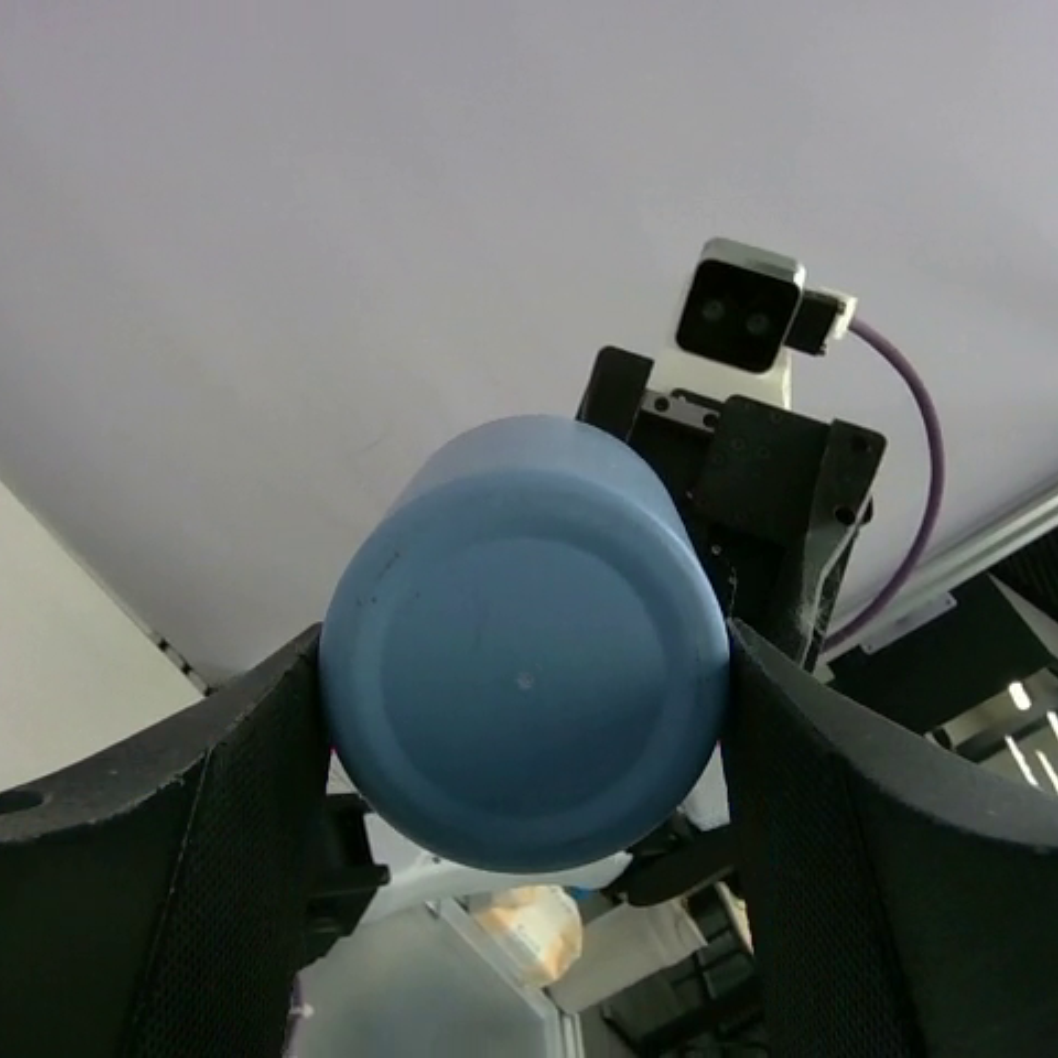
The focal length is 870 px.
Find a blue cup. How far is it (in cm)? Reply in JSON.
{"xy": [525, 640], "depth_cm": 12.3}
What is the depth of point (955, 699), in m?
0.963
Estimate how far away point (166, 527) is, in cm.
77.6
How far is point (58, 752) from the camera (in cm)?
56.5
